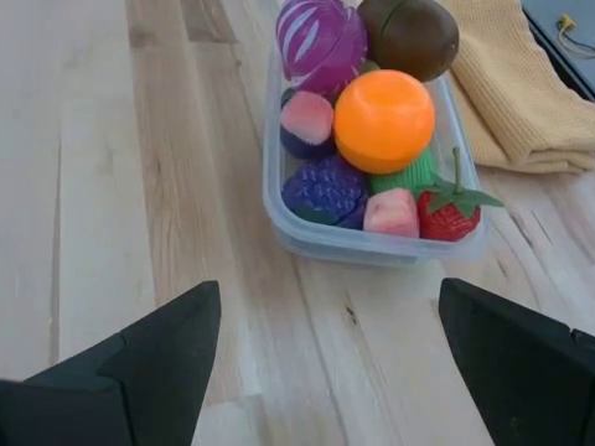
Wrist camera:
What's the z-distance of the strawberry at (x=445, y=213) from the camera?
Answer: about 7.7 inches
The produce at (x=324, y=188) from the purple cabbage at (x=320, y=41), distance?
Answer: about 3.1 inches
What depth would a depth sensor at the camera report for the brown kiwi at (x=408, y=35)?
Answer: about 8.8 inches
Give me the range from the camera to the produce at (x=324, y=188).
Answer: about 8.1 inches
